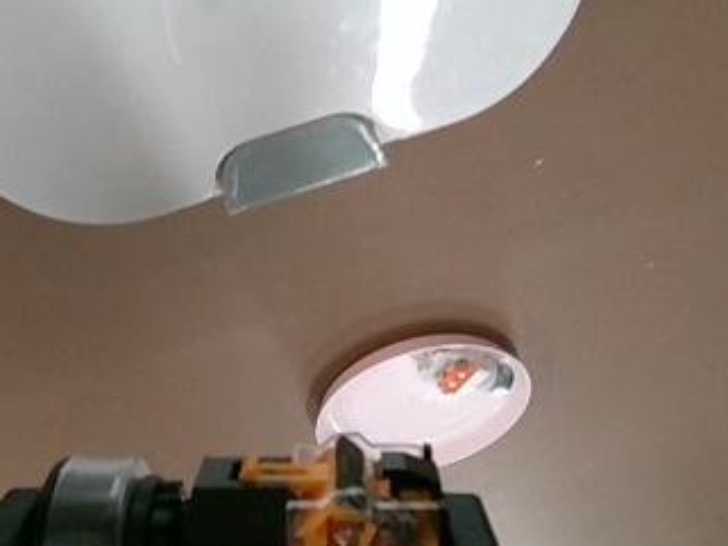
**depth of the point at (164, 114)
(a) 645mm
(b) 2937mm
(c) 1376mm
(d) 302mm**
(d)

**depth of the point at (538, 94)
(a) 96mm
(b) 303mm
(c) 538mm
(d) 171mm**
(c)

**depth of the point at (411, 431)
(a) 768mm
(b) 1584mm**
(a)

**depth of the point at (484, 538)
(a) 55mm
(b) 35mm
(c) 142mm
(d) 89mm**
(c)

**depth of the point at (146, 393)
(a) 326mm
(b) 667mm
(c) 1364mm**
(b)

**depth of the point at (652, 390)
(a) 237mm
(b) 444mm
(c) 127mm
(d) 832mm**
(d)

